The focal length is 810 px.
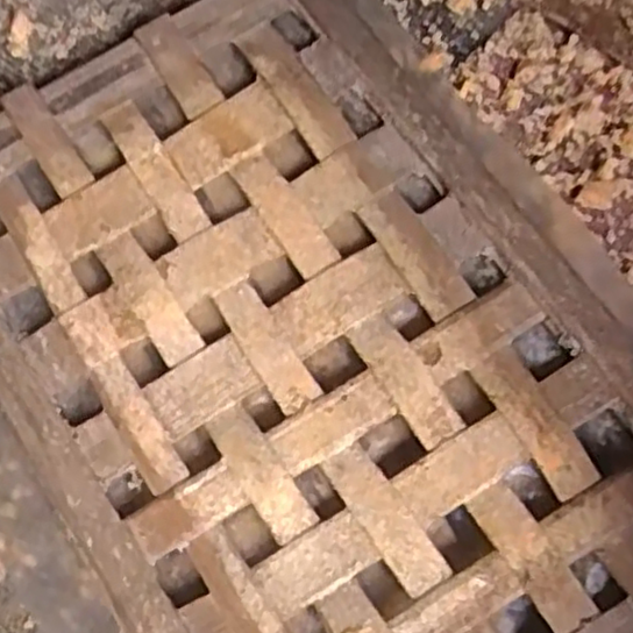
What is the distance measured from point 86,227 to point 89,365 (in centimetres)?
10.4

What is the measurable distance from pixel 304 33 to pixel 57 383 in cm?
31.3

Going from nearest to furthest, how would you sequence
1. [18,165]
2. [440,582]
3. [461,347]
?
[440,582] → [461,347] → [18,165]

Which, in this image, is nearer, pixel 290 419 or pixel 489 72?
pixel 290 419

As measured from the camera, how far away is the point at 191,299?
541 millimetres

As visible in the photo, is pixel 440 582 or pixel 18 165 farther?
pixel 18 165

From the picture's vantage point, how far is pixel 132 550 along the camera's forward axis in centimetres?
46.5

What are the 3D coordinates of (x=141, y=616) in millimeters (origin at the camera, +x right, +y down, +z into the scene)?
(-103, 175, 444)

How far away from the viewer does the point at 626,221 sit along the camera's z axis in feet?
1.984

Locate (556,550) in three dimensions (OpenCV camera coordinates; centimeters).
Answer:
(13.9, 13.7, 45.9)

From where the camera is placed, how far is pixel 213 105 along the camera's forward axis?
1.980ft

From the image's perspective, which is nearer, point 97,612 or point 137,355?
point 97,612

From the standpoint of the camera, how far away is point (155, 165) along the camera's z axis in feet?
1.906

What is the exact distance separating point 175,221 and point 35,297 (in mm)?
107

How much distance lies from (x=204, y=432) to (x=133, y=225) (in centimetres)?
15.9

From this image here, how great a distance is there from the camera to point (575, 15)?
2.226ft

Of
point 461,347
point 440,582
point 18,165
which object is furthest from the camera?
point 18,165

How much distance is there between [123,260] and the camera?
551mm

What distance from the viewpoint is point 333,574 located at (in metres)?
0.460

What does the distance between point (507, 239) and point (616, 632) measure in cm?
25.1

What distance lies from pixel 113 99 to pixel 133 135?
0.034 m

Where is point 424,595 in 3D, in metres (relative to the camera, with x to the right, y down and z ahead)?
(0.062, 0.163, 0.453)

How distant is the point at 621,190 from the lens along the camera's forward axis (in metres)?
0.614
